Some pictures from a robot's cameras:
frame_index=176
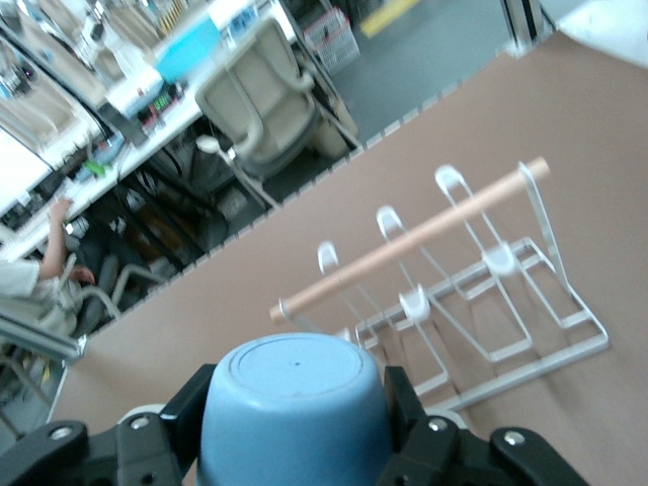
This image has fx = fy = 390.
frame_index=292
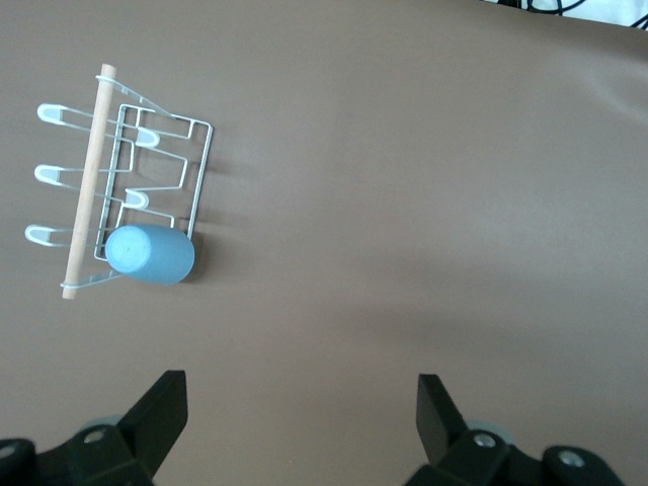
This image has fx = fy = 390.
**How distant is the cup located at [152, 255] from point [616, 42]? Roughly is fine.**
About 71 centimeters apart.

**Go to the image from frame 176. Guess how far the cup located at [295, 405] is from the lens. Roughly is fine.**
The cup located at [295, 405] sits about 11 centimeters away.

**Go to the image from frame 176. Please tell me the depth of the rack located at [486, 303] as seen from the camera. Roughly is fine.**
Close to 43 centimeters.

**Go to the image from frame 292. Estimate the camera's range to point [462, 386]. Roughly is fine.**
Point [462, 386] sits about 61 centimeters away.

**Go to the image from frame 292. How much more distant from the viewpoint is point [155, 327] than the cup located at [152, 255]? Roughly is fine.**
Roughly 16 centimeters farther from the camera.

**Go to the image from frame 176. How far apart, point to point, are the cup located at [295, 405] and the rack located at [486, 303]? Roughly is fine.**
Roughly 37 centimeters.

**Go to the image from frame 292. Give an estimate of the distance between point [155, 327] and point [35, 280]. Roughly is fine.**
Close to 19 centimeters.

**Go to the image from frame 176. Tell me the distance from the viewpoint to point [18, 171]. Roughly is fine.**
That's 216 centimeters.

